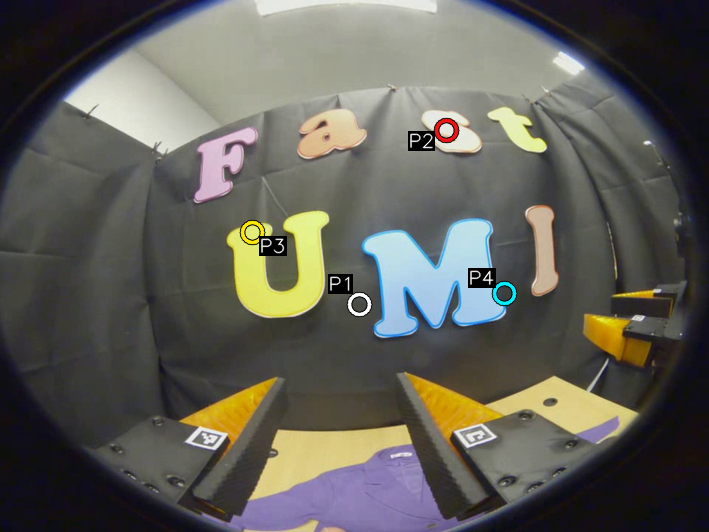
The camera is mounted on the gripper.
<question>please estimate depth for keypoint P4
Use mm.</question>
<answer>approx. 634 millimetres</answer>
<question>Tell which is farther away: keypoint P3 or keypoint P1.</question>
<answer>keypoint P3</answer>
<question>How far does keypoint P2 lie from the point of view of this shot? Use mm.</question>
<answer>approx. 784 millimetres</answer>
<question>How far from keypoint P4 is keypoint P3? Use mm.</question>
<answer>approx. 914 millimetres</answer>
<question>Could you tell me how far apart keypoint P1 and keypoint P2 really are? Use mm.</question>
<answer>approx. 877 millimetres</answer>
